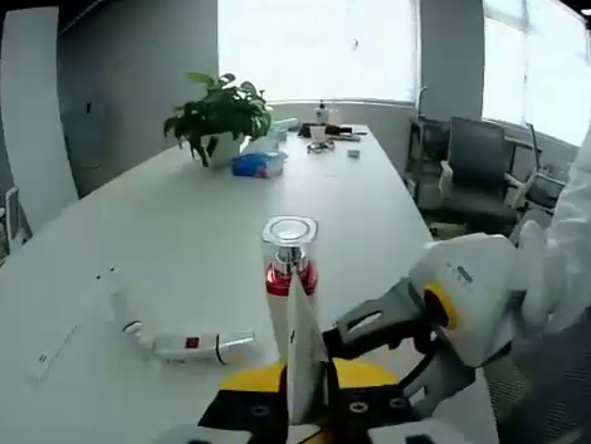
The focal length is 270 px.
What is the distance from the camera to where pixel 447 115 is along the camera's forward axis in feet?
6.459

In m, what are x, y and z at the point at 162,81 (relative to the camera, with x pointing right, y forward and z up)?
(-1.368, 2.204, 1.462)

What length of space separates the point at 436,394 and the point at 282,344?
146mm

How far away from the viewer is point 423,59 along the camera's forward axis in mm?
1800

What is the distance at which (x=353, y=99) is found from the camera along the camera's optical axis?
6.942ft

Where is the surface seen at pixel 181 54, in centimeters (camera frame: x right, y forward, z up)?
(-113.3, 206.7, 166.4)

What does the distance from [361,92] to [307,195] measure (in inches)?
74.15

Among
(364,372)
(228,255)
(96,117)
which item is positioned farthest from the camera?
(96,117)

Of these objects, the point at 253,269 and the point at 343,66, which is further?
the point at 343,66

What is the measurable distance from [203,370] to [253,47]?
2.521m

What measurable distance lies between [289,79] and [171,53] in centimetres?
127.0

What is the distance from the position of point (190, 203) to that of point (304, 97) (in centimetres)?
190.8

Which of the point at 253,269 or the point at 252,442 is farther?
the point at 253,269

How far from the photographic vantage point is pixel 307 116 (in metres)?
2.204

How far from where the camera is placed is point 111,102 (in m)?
2.340

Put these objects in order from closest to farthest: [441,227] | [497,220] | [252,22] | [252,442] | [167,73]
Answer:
[252,442]
[497,220]
[441,227]
[252,22]
[167,73]

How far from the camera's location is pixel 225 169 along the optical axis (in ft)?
2.958

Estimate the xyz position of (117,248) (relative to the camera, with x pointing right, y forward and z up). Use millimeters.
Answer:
(-392, 486, -51)

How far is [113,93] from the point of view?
2288 mm

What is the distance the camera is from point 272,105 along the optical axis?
2.201m

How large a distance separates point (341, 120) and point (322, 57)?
2.004ft

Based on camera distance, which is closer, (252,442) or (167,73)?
(252,442)

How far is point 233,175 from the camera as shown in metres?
0.837
